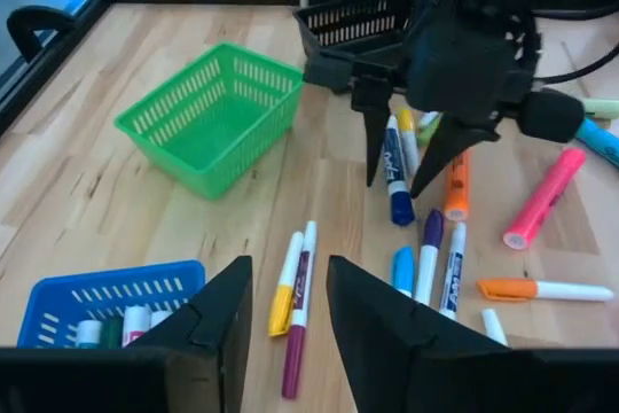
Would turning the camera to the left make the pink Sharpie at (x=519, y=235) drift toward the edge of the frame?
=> Yes
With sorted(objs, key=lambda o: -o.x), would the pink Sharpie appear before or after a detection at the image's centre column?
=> Before
